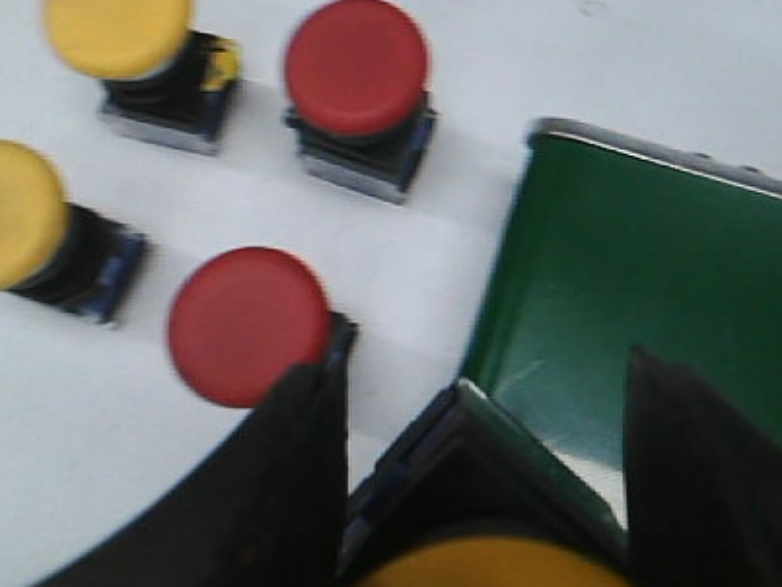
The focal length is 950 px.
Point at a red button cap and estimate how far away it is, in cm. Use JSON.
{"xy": [249, 319], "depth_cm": 22.4}
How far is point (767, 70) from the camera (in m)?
0.330
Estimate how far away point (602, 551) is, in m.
0.136
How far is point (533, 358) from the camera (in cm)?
23.3
